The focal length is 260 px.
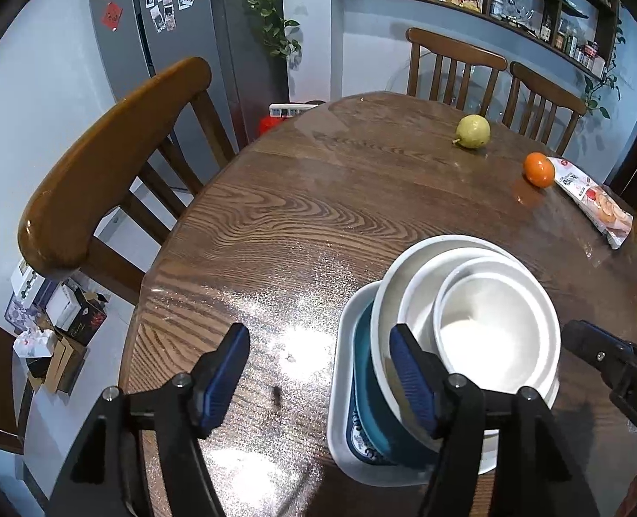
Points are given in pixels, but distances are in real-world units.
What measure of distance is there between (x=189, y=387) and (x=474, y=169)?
40.7 cm

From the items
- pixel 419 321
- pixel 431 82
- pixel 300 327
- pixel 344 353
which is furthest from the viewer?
pixel 431 82

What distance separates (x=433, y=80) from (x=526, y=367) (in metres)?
1.177

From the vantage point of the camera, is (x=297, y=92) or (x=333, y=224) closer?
(x=333, y=224)

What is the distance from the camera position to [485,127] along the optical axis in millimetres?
314

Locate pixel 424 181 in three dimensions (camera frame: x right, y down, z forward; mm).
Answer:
(132, -97, 300)

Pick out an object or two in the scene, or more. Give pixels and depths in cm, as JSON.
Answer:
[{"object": "worktop", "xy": [288, 221], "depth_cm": 26.3}]

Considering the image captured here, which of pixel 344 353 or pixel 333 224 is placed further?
pixel 333 224

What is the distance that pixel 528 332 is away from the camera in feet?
0.391

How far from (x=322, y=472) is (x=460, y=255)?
17.4 cm

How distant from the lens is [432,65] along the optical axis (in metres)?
0.865

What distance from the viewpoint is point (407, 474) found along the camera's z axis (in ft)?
0.388

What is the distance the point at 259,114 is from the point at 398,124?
0.956m

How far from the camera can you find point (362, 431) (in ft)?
0.478

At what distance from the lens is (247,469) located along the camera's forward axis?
13.7 centimetres

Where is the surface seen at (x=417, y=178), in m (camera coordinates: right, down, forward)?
(0.125, -0.102, 0.303)

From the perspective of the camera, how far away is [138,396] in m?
0.066

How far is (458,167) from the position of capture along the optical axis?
0.320 m
